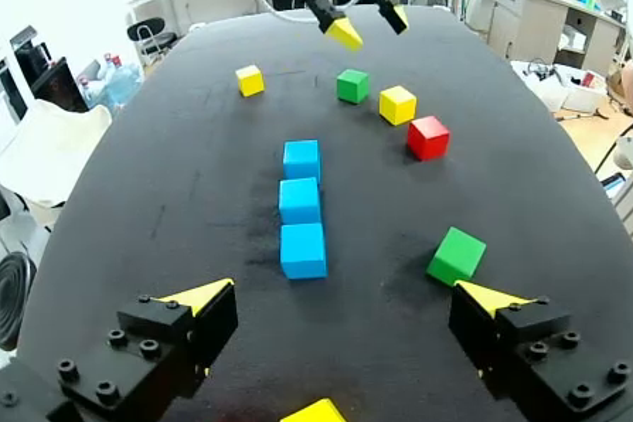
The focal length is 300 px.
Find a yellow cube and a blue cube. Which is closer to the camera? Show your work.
Yellow cube: at (395, 102), depth ≈ 31.6 cm
Blue cube: at (302, 240), depth ≈ 20.8 cm
Comparison: 20.8 < 31.6
Closer to the camera: blue cube
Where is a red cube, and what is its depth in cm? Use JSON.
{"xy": [428, 135], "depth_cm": 27.9}
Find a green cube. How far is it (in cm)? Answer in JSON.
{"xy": [456, 261], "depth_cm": 19.2}
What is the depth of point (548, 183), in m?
0.27
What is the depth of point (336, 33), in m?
0.30
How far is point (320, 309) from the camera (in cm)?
20.1
